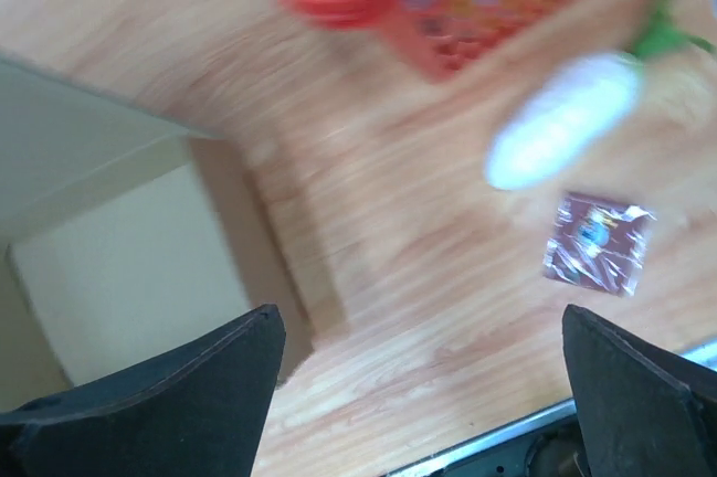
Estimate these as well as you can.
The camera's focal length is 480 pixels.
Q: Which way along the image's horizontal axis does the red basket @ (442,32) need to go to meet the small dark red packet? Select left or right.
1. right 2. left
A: 1.
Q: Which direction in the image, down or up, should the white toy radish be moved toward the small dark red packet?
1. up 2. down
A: 2.
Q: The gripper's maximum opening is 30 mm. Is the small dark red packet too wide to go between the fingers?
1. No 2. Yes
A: 2.
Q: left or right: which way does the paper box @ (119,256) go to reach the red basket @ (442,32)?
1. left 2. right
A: 2.
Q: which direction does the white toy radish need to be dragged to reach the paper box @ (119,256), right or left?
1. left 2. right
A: 1.
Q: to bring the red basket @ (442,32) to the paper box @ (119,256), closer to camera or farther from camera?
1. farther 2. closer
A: 1.
